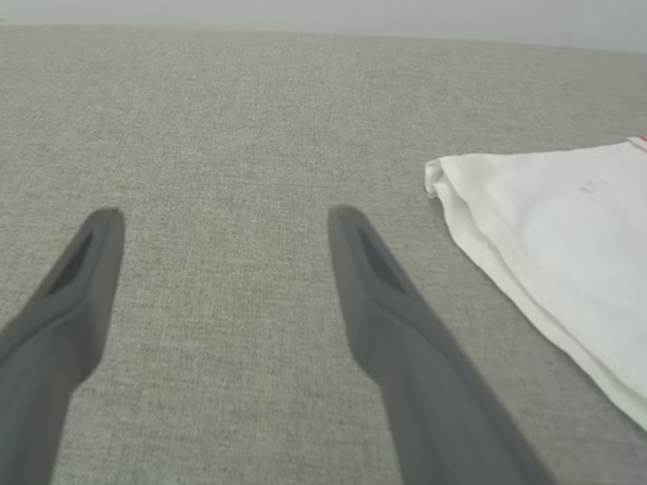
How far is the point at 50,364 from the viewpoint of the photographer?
0.07 m

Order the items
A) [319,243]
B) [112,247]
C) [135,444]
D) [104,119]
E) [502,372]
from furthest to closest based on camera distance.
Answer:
[104,119] > [319,243] > [502,372] > [135,444] > [112,247]

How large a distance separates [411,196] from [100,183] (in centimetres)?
14.3

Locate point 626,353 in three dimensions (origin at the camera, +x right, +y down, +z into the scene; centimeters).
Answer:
(10.1, 3.7, 19.3)

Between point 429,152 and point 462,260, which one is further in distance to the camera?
point 429,152

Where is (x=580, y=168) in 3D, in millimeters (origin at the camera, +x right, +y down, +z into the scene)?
(122, -36, 266)

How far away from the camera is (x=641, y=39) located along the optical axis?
0.57 m

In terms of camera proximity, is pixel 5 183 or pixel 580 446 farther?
pixel 5 183

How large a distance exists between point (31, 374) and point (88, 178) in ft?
0.60

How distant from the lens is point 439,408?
70mm

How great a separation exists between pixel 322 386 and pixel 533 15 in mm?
522

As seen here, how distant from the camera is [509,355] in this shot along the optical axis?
191 millimetres

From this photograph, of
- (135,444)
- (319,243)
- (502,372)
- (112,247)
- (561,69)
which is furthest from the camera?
(561,69)

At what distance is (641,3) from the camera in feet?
1.80

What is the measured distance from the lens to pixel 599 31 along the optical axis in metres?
0.57

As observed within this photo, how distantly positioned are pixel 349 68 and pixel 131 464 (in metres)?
0.27

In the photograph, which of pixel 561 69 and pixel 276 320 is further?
pixel 561 69

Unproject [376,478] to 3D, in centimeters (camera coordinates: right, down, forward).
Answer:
(1.4, 6.7, 15.9)

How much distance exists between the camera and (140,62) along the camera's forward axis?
12.93 inches

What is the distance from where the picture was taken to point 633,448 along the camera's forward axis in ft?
0.57

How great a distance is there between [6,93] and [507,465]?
1.073 ft

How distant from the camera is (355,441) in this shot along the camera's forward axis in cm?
16.5

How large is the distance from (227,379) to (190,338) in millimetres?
20
